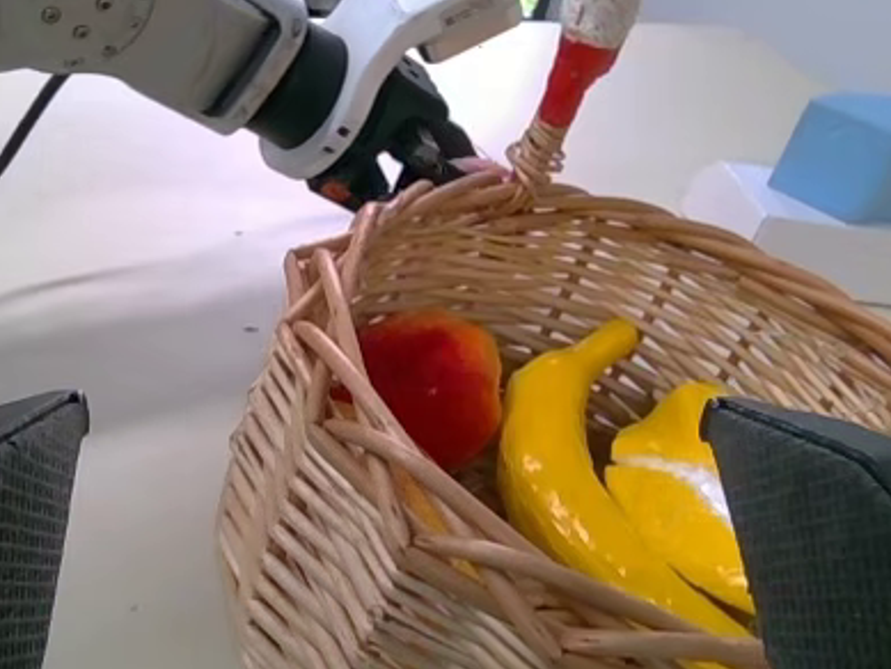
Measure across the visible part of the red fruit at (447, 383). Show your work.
True span ≈ 5.3 cm
Edge pixels: (398, 314), (492, 445)
Span in the image = √((492 - 398)² + (445 - 314)²) = 161 px
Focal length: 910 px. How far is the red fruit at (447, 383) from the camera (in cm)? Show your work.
Distance = focal length × true span / span in the image = 910 × 5.3 / 161 = 30.0 cm
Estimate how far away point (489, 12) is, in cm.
31.6
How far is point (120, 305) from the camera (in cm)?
37.0
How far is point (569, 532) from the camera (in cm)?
25.7
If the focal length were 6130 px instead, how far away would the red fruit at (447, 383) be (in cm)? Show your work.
Distance = focal length × true span / span in the image = 6130 × 5.3 / 161 = 201.8 cm
